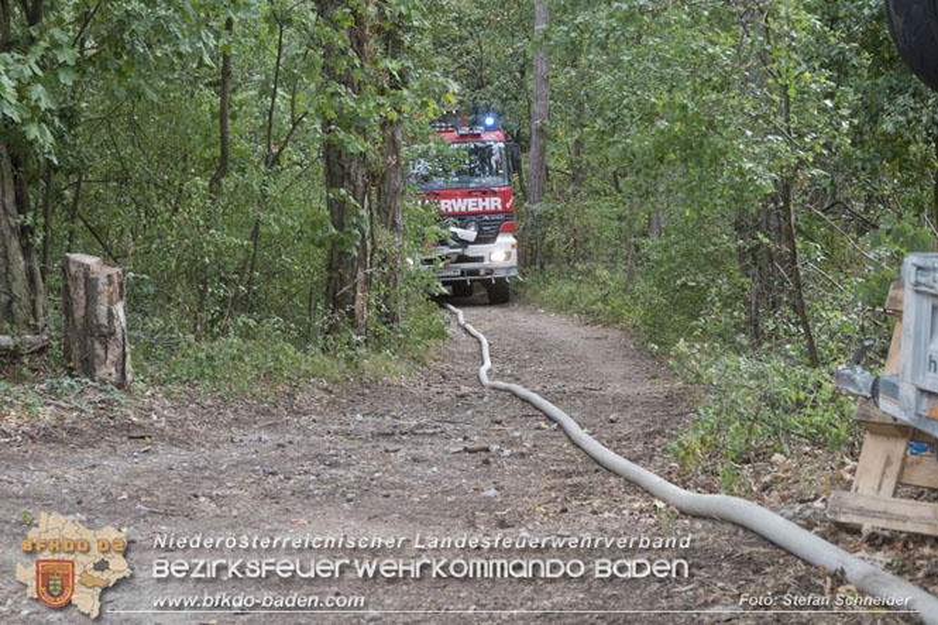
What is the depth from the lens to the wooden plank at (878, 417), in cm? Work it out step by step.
Edge pixels: (858, 400), (911, 434)
Actual size parallel to the image plane ≈ 25.8 cm
Size in pixels = sqrt((911 - 858)^2 + (434 - 400)^2) = 63 px
Focal length ≈ 2070 px
Distance from the camera = focal length * actual size / size in pixels = 2070 * 25.8 / 63 = 847.7 cm
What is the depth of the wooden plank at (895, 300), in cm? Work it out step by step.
Edge pixels: (899, 280), (896, 318)
Actual size parallel to the image plane ≈ 15.5 cm
Size in pixels = sqrt((899 - 896)^2 + (318 - 280)^2) = 38 px
Distance from the camera = focal length * actual size / size in pixels = 2070 * 15.5 / 38 = 844.3 cm
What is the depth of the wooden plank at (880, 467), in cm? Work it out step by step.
Edge pixels: (888, 433), (872, 496)
Actual size parallel to the image plane ≈ 26.6 cm
Size in pixels = sqrt((888 - 872)^2 + (496 - 433)^2) = 65 px
Distance from the camera = focal length * actual size / size in pixels = 2070 * 26.6 / 65 = 847.1 cm
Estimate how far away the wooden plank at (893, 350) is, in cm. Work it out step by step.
Edge pixels: (900, 321), (887, 374)
Actual size parallel to the image plane ≈ 22.3 cm
Size in pixels = sqrt((900 - 887)^2 + (374 - 321)^2) = 55 px
Distance from the camera = focal length * actual size / size in pixels = 2070 * 22.3 / 55 = 839.3 cm
